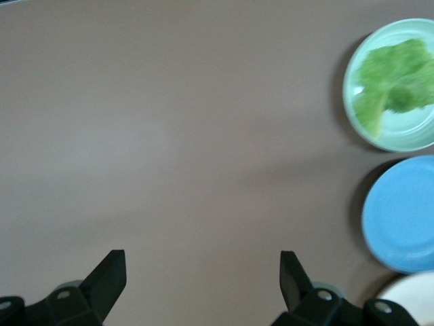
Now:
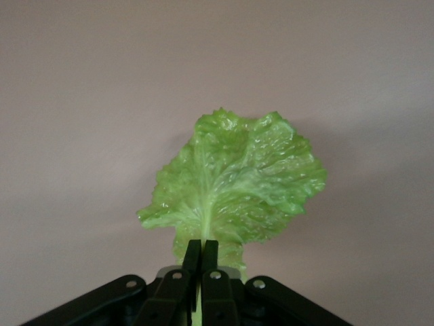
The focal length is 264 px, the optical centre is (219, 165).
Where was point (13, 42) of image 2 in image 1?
[20, 91]
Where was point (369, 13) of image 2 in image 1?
[251, 79]
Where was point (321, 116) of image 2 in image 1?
[223, 142]
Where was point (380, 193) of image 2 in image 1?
[259, 190]
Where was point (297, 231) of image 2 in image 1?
[210, 213]
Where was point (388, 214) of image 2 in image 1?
[264, 202]
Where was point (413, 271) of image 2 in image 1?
[279, 235]
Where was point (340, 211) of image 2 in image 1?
[236, 200]
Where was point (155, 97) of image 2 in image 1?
[118, 129]
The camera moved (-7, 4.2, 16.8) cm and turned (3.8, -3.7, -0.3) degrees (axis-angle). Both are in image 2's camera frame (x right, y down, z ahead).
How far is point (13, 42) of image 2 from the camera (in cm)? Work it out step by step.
Same point in image 1: (20, 91)
Lens distortion: small
Without the rotation = (20, 91) rotated by (-3.8, 3.7, 0.3) degrees = (49, 111)
Shift in y = 111 − 42 = 69 px
Pixels from centre = 111 − 165 = -54 px
Depth = (focal length × move down − pixels from centre × move ahead) / shift = (264 × 4.2 − (-54) × 16.8) / 69 = (1108.8 − (-907.2)) / 69 = 2016 / 69 = 29.2 cm
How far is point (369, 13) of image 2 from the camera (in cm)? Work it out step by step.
Same point in image 1: (251, 79)
Lens distortion: small
Without the rotation = (251, 79) rotated by (-3.8, 3.7, 0.3) degrees = (268, 97)
Shift in x = 268 − 369 = -101 px
Pixels from centre = 268 − 219 = 49 px
Depth = (focal length × move right − pixels from centre × move ahead) / shift = (264 × (-7) − 49 × 16.8) / (-101) = (-1848 − 823.2) / (-101) = -2671.2 / (-101) = 26.4 cm
